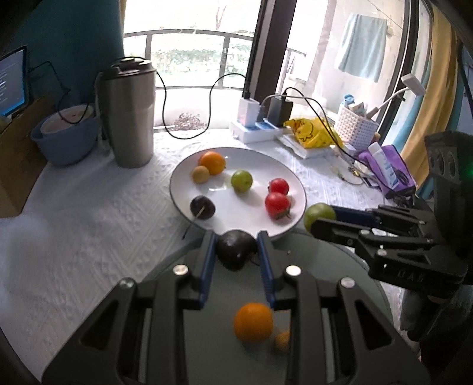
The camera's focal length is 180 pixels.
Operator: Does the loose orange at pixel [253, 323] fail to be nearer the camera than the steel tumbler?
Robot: no
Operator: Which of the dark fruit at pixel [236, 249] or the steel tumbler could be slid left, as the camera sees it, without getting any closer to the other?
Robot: the steel tumbler
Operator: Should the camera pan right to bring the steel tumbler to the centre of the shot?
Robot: no
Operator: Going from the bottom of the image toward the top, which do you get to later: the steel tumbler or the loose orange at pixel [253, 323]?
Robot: the steel tumbler
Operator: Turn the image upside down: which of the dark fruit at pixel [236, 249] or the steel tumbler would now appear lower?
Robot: the steel tumbler
